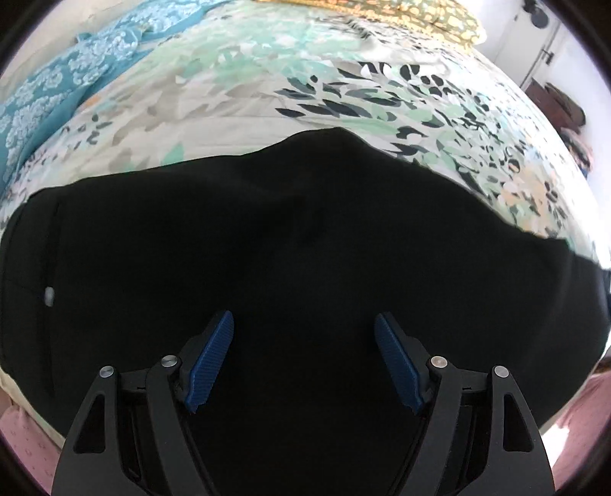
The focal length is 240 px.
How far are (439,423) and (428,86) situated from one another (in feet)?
1.441

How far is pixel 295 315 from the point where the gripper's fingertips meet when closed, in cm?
2.1

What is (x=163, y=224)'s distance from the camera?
0.370 feet

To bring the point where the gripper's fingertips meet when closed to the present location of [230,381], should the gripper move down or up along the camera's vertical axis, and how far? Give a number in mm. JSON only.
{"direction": "down", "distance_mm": 27}

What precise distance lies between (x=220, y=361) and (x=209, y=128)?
0.199 metres

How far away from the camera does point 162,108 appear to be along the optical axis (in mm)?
204

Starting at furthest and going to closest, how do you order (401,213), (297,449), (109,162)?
(109,162) → (401,213) → (297,449)

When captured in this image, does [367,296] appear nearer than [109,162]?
Yes

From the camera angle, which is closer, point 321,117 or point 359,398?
point 359,398

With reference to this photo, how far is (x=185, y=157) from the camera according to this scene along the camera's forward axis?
16.9 cm

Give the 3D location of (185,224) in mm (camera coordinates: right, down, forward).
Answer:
(-63, -15, 114)

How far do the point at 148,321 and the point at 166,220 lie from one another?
5.5 cm

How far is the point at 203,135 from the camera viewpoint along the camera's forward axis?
18.2 centimetres

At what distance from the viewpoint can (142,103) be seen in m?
0.210

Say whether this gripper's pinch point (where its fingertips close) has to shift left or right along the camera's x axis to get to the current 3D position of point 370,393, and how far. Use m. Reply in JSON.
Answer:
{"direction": "right", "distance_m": 0.034}

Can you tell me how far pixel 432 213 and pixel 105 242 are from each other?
0.206 meters

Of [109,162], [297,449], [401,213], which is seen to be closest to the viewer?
[297,449]

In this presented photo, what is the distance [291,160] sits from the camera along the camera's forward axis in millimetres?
138

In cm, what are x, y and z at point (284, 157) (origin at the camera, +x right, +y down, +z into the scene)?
(-1.1, -6.0, 13.9)

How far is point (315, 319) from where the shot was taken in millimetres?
110

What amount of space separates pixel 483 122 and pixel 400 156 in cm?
25.8

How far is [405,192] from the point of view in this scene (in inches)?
5.42

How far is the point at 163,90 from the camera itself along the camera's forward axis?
221mm

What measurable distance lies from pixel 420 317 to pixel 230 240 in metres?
0.109

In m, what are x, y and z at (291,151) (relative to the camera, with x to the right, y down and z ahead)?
(-0.007, -0.064, 0.140)

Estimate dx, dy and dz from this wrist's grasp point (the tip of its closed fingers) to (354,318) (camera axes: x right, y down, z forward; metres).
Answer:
(0.026, -0.002, -0.019)

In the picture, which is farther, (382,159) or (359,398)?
(382,159)
